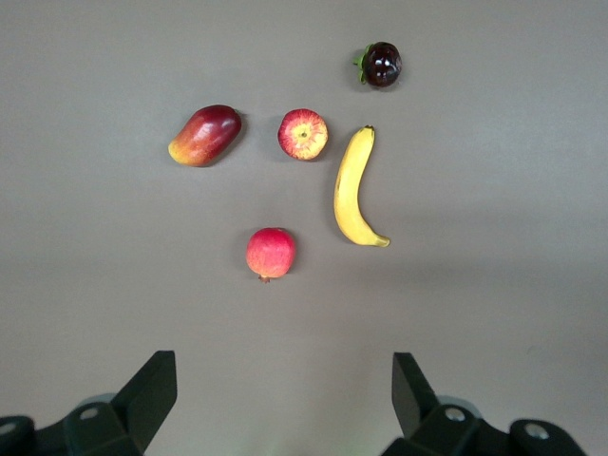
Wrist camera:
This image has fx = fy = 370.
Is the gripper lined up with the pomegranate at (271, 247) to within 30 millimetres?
no

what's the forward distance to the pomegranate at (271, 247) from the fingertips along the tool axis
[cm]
39.5 centimetres

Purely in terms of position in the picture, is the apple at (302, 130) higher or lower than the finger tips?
higher

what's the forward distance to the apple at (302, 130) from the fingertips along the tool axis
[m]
0.381 metres

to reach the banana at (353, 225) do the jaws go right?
yes

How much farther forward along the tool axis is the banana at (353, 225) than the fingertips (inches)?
16.4 inches

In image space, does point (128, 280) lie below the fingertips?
no

